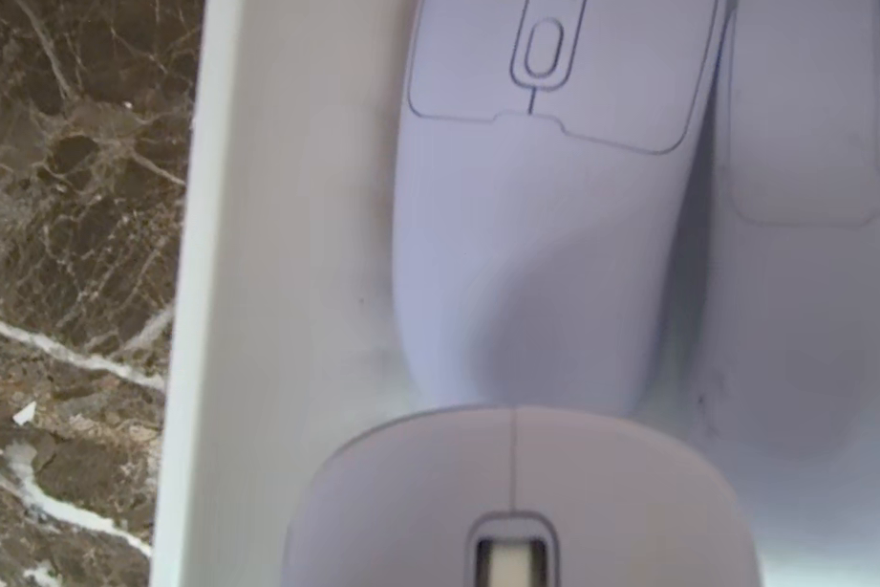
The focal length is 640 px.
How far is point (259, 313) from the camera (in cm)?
10.6
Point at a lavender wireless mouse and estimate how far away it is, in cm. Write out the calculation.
Pixel: (570, 10)
Edge pixels: (402, 109), (689, 168)
Apparent span = √((689 − 402)² + (168 − 109)²) = 293 px
Physical span ≈ 5.1 cm
Depth = focal length × physical span ÷ apparent span = 640 × 5.1 ÷ 293 = 11.1 cm
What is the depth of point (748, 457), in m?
0.12
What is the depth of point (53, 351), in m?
0.18
